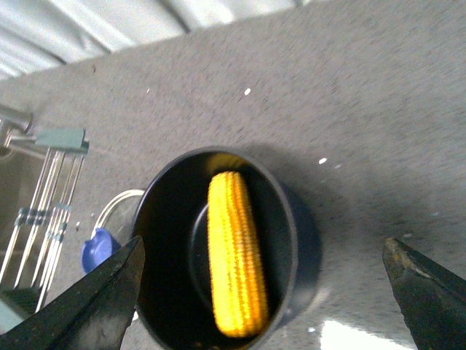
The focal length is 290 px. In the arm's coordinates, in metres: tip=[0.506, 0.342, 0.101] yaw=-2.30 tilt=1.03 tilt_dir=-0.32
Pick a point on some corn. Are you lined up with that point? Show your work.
Corn: pixel (237, 273)
Where the gripper would land if lowered vertically: (359, 274)
Error right in the picture: about -0.094 m
Error up in the picture: about 0.000 m
Picture right, in the arm's axes = (cos(yaw), sin(yaw)) = (cos(-2.30), sin(-2.30)) = (-0.666, -0.746)
Picture up, in the arm's axes = (-sin(yaw), cos(yaw)) = (0.746, -0.666)
Move = error right * picture right + error up * picture up = -0.094 * (-0.666, -0.746) + 0.000 * (0.746, -0.666) = (0.063, 0.070) m
Target = tip + move = (0.506, 0.342) + (0.063, 0.070) = (0.569, 0.412) m
Distance to move = sqrt(0.063^2 + 0.070^2) = 0.094 m
Lined up (within 0.02 m)? 0.094 >= 0.02, so no
